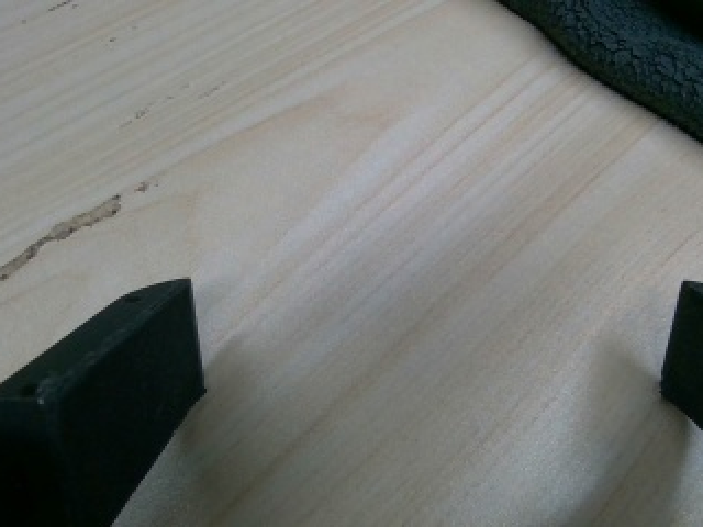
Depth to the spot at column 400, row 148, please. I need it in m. 0.124 m.
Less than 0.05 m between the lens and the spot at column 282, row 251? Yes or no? No.
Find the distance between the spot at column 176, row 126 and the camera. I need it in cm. 13.2 cm.
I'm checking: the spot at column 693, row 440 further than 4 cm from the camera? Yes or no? Yes.
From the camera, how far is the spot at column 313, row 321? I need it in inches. 4.1 in.
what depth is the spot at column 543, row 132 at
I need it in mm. 124 mm.
